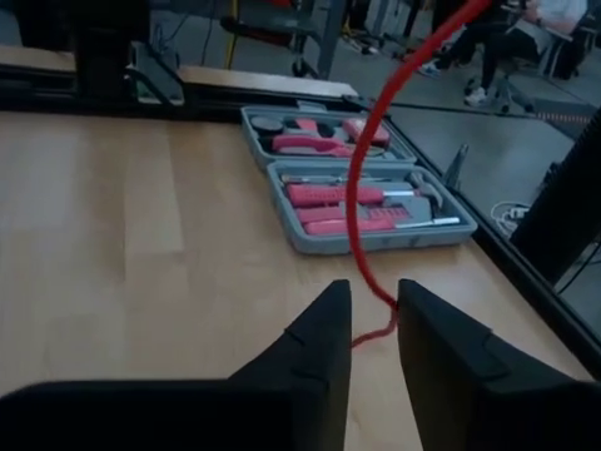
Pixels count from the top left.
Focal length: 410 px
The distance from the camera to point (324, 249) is 35.2 centimetres.
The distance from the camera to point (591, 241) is 80.8 centimetres.
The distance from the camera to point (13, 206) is 33.9 centimetres.
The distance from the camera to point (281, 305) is 31.2 centimetres.
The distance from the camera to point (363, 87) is 310.6 centimetres.
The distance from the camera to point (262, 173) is 44.6 centimetres.
